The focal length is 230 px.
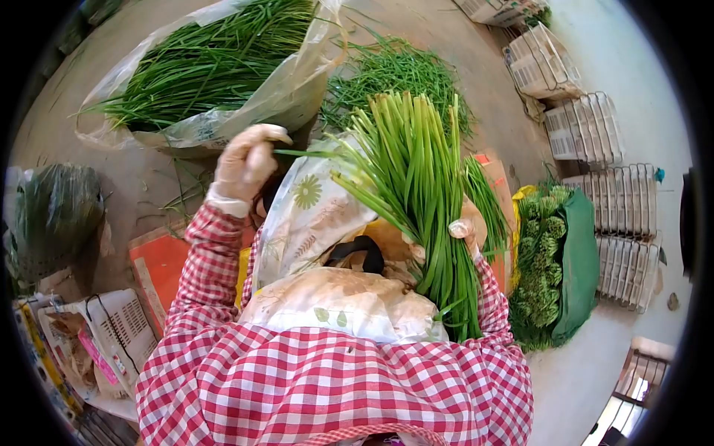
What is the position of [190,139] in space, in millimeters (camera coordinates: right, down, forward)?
(-300, -161, 326)

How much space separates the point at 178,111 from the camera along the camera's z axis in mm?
328

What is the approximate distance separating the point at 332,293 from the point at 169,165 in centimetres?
77.6

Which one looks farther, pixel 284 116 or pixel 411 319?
pixel 284 116

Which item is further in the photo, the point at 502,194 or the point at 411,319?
the point at 502,194

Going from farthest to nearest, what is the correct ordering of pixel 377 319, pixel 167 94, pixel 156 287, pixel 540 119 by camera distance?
pixel 540 119, pixel 156 287, pixel 167 94, pixel 377 319

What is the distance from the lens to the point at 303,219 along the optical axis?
0.430m

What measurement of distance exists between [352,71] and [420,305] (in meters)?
0.870

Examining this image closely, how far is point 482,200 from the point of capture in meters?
0.593

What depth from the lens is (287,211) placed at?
15.80 inches

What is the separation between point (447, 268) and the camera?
0.271 meters

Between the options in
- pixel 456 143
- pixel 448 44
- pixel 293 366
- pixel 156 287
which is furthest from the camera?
pixel 448 44

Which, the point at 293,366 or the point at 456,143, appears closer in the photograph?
the point at 293,366

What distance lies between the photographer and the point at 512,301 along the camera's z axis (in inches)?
41.68

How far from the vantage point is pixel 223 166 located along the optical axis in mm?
260

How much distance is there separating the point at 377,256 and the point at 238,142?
25.5 cm

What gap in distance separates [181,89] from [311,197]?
14.96 inches

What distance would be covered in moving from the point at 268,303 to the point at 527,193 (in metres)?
1.492

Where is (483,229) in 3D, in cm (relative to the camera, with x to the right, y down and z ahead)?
(26.9, 0.8, 40.7)

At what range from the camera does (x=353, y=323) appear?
0.209 meters

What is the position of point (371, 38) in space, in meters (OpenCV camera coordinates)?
(0.097, -0.852, 0.777)

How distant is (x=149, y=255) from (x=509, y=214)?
1.309 meters

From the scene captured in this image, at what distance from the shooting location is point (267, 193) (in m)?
0.652
